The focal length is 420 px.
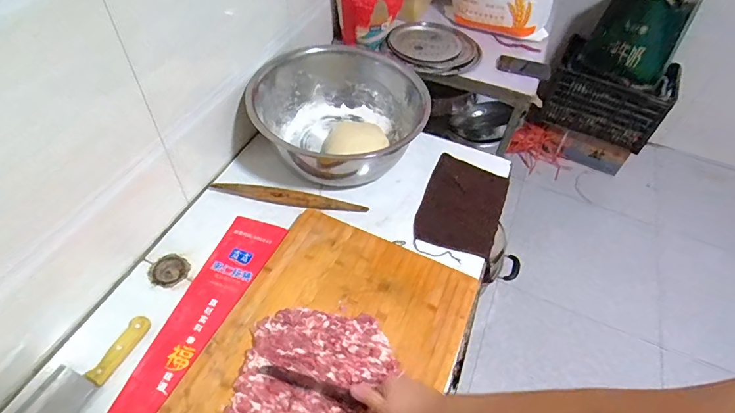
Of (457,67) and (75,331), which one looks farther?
(457,67)

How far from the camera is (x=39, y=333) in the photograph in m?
0.69

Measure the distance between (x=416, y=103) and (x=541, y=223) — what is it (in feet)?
3.31

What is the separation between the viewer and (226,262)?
0.79 m

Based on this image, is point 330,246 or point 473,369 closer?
point 330,246

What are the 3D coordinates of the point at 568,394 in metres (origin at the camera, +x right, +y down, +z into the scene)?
(0.207, 0.194, 0.432)

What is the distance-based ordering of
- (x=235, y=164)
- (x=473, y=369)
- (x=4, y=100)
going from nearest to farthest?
(x=4, y=100)
(x=235, y=164)
(x=473, y=369)

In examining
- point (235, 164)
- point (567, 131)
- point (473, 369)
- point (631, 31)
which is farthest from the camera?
point (567, 131)

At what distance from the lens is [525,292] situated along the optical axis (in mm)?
1615

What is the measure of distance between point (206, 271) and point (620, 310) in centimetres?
158.0

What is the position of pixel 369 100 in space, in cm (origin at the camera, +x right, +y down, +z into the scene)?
(0.4, -27.8, 110.1)

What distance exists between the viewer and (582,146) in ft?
6.57

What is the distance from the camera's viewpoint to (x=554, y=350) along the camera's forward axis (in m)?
1.41

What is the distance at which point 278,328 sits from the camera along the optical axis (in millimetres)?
680

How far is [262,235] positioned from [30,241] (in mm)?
382

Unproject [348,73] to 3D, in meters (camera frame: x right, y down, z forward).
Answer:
(-0.048, -0.342, 1.080)

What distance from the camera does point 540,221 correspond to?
69.51 inches

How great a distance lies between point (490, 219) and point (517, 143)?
1.24 m

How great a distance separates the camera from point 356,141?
0.98 metres

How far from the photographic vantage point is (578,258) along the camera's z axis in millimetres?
1727

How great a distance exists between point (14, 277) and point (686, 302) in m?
2.14

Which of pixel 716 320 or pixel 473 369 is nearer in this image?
pixel 473 369

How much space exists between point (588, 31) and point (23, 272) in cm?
195.0
